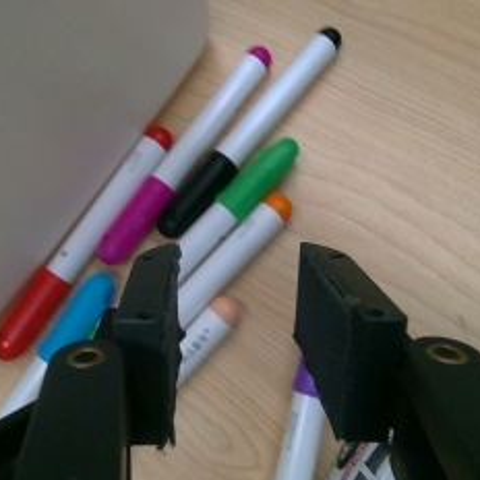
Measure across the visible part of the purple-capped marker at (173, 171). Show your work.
True size ≈ 13.3 cm
Opposite edges: (104, 262), (266, 50)
Size in pixels = √((266 − 104)² + (262 − 50)²) = 267 px
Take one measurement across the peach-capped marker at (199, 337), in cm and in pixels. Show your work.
True size ≈ 1.5 cm
Opposite edges: (190, 328), (214, 350)
Size in pixels = √((214 − 190)² + (350 − 328)²) = 33 px
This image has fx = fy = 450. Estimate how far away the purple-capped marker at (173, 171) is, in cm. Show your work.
Depth = focal length × true size / size in pixels = 450 × 13.3 / 267 = 22.4 cm
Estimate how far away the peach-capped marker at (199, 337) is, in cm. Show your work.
Depth = focal length × true size / size in pixels = 450 × 1.5 / 33 = 20.5 cm
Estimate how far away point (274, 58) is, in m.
0.24
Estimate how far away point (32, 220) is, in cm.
18.7
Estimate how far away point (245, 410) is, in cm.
19.9
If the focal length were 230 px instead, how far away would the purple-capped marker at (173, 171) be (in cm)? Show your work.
Depth = focal length × true size / size in pixels = 230 × 13.3 / 267 = 11.5 cm
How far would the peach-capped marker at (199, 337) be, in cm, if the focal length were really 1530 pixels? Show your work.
Depth = focal length × true size / size in pixels = 1530 × 1.5 / 33 = 69.5 cm
